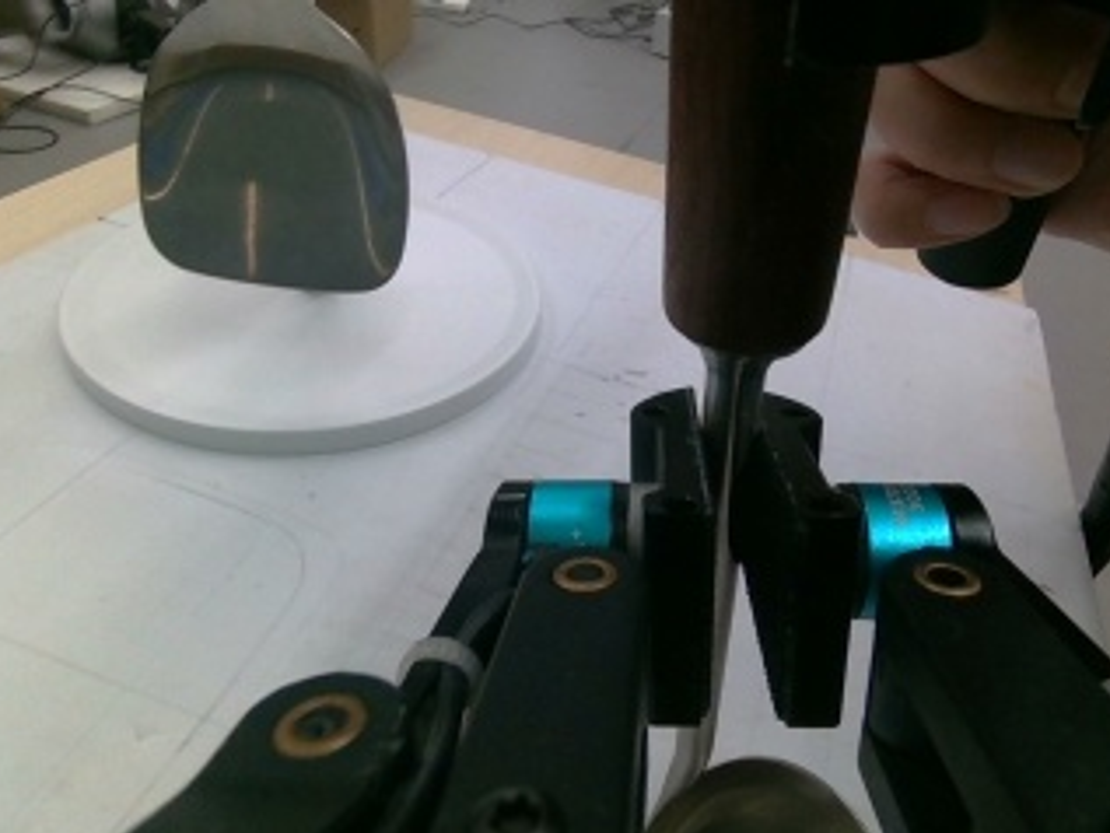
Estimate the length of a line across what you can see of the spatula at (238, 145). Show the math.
Actual size ≈ 8.5 cm
Opposite edges: (138, 145), (404, 145)
Size in pixels = 404 - 138 = 266 px
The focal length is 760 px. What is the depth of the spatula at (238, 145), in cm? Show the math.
Depth = focal length × actual size / size in pixels = 760 × 8.5 / 266 = 24.3 cm
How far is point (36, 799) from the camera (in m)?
0.194
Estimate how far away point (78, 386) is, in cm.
30.2
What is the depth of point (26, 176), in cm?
158.9
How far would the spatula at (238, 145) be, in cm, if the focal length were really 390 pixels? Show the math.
Depth = focal length × actual size / size in pixels = 390 × 8.5 / 266 = 12.5 cm
